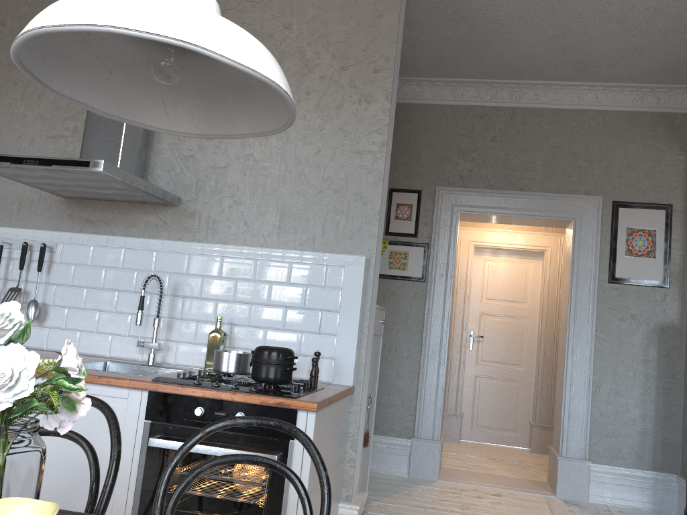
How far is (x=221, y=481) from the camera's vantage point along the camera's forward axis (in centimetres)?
229

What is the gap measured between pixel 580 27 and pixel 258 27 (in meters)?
2.17

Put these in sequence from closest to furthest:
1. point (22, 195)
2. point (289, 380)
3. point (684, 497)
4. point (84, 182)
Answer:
1. point (289, 380)
2. point (84, 182)
3. point (22, 195)
4. point (684, 497)

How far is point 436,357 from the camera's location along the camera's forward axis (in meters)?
4.89

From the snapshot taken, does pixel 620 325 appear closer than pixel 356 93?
No

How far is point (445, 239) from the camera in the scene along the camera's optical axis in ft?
16.4

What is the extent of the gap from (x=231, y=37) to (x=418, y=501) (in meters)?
3.94

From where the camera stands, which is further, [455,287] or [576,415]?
[455,287]

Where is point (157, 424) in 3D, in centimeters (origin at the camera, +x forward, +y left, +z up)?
(236, 84, -66)

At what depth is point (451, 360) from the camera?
21.8ft

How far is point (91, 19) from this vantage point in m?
0.67

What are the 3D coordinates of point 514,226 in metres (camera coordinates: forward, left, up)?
(6.73, -1.65, 0.35)

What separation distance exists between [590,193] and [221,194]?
3090mm

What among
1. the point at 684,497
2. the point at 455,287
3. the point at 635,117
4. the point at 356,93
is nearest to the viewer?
the point at 356,93

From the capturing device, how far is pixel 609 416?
4.64m

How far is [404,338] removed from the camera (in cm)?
497

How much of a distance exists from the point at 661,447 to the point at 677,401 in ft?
1.23

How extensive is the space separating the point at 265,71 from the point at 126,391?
79.5 inches

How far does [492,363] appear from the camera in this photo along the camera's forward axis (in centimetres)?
674

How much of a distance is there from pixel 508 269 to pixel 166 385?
5109 mm

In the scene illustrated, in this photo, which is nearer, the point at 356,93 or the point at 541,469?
the point at 356,93

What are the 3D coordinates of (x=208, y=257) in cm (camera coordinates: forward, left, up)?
(318, 86, 0)

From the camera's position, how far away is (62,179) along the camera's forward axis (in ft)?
9.38
